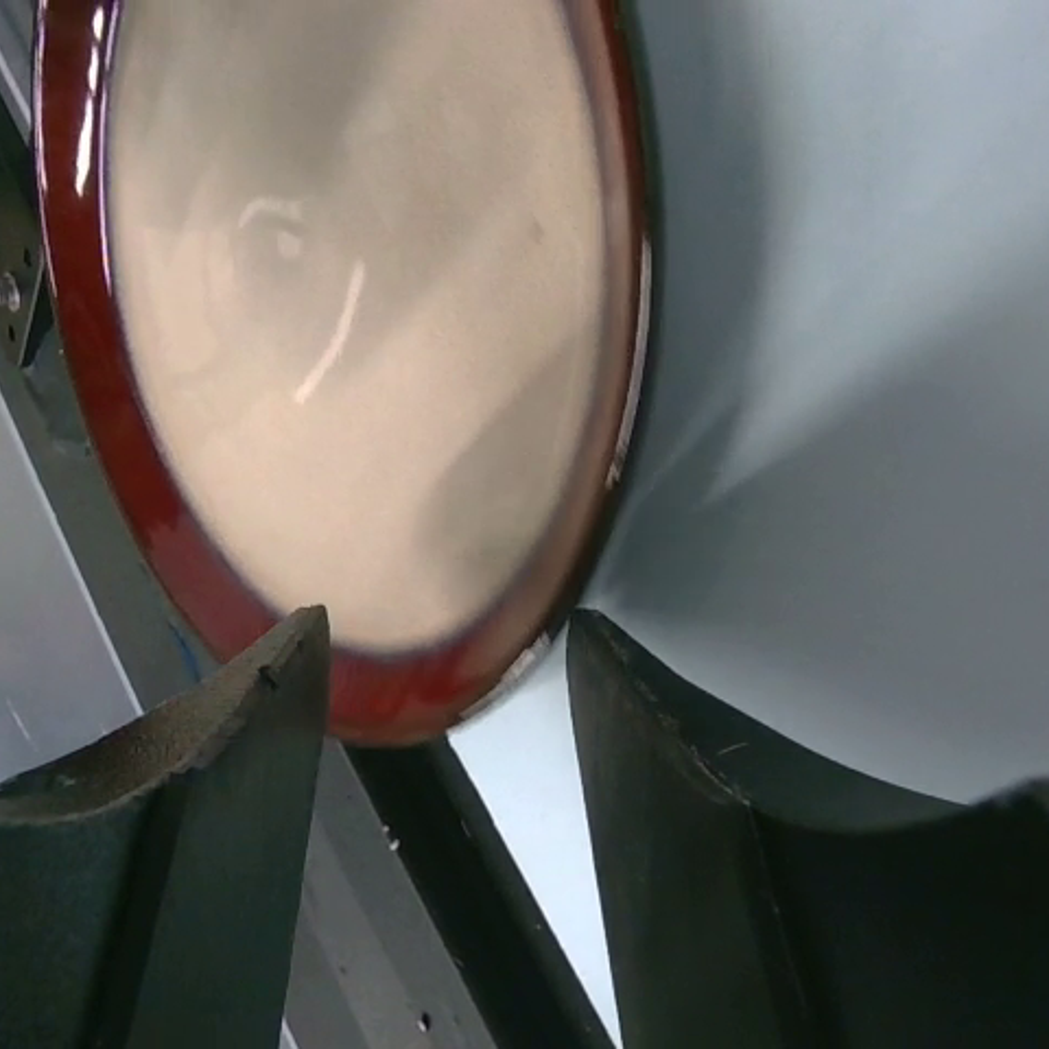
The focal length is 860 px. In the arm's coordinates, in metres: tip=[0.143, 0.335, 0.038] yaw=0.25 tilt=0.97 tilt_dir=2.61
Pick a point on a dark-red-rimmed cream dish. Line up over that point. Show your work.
Dark-red-rimmed cream dish: at (344, 224)
Where the gripper would land: (513, 602)
Error right in the picture ~ -0.043 m
Error up in the picture ~ 0.070 m
Picture right, in the arm's axes = (cos(yaw), sin(yaw)) = (cos(0.25), sin(0.25)) = (0.969, 0.247)
Picture up, in the arm's axes = (-sin(yaw), cos(yaw)) = (-0.247, 0.969)
Move = error right * picture right + error up * picture up = -0.043 * (0.969, 0.247) + 0.070 * (-0.247, 0.969) = (-0.059, 0.057) m
Goal = tip + move = (0.143, 0.335) + (-0.059, 0.057) = (0.084, 0.392) m
Distance to move = sqrt((-0.059)**2 + 0.057**2) = 0.082 m
Lined up already (within 0.02 m)? 0.082 >= 0.02, so no
